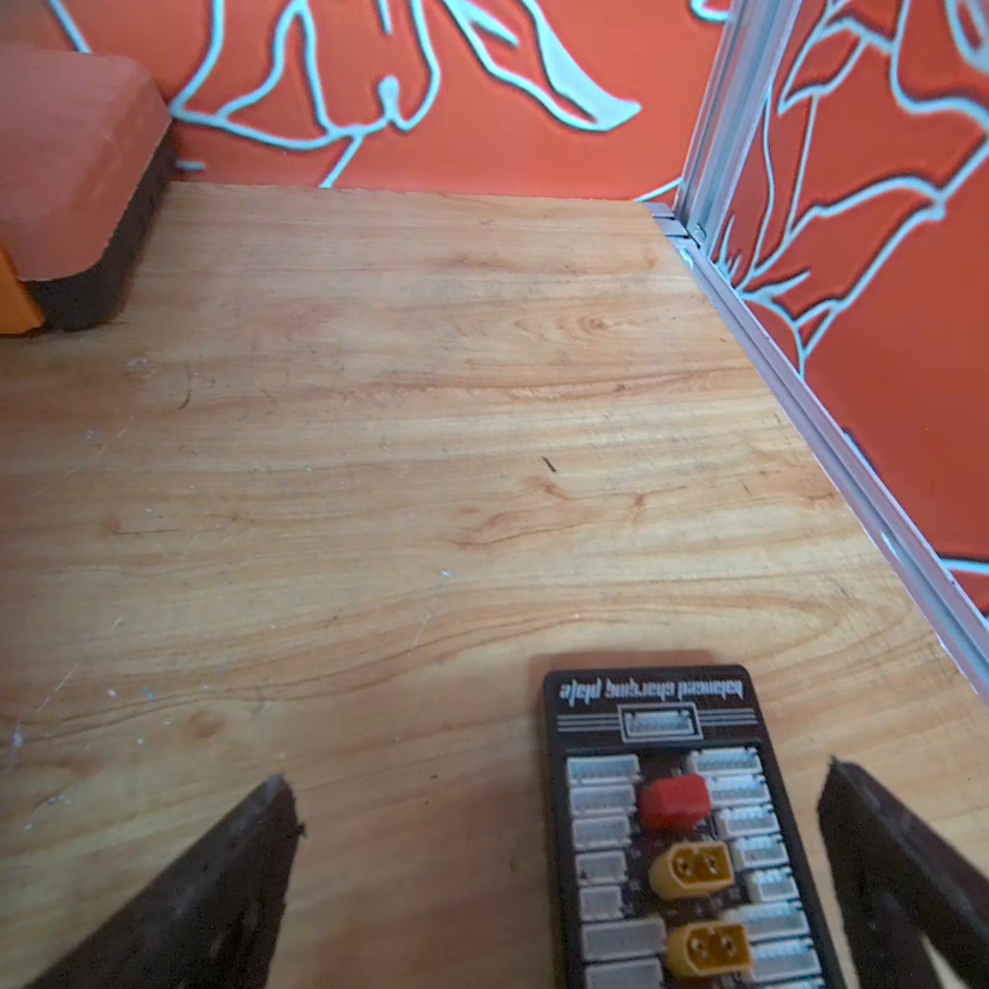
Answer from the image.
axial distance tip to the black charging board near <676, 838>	1.2 in
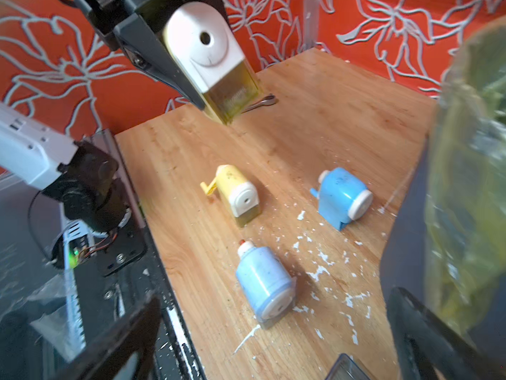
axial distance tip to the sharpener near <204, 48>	5.1 in
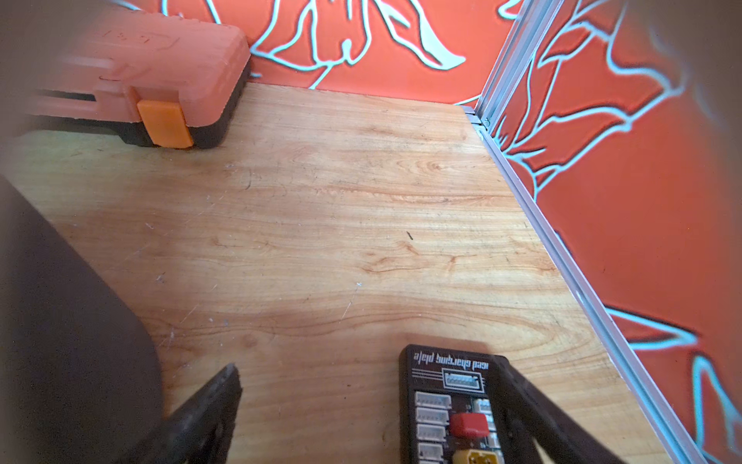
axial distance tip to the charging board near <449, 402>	1.1 in
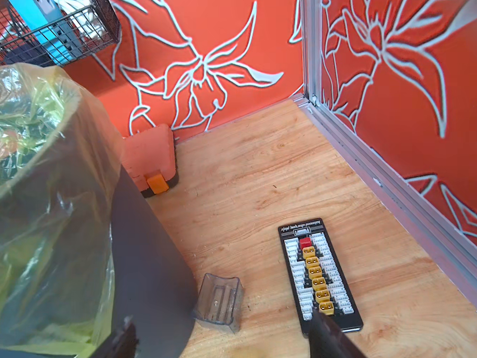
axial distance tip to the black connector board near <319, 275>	6.7 in
